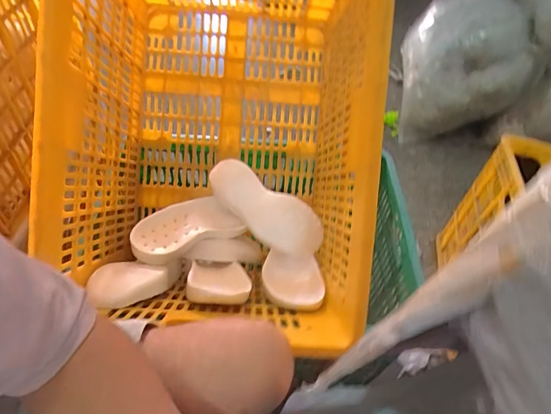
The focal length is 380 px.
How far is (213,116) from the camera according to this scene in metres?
0.909

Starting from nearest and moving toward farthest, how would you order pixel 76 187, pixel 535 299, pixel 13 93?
pixel 535 299 → pixel 76 187 → pixel 13 93

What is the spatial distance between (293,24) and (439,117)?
0.996 meters

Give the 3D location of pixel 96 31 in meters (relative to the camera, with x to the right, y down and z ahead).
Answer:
(-0.303, -0.297, 0.631)

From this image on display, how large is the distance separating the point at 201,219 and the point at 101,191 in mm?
210

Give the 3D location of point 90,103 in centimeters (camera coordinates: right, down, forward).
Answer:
(-31.2, -17.5, 62.8)

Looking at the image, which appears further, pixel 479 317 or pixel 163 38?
pixel 163 38

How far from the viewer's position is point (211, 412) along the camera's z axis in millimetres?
328

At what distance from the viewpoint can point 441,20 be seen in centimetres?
189.8

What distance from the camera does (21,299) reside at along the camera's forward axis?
0.846 ft

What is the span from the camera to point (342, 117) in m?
0.703

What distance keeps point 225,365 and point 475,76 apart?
1582 mm

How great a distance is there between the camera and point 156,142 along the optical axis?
899 millimetres

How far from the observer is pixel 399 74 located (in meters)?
2.143

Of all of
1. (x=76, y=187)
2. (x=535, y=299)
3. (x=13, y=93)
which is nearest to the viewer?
(x=535, y=299)

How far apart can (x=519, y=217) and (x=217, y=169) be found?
2.444ft

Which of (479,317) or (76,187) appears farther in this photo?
(76,187)

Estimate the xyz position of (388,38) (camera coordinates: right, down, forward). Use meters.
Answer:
(0.170, -0.255, 0.573)

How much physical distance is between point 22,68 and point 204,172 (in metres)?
0.422

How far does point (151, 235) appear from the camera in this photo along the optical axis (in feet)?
2.482

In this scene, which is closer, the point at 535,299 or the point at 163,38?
the point at 535,299

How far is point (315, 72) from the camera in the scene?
96.5cm

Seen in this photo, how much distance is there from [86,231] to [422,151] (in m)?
1.527
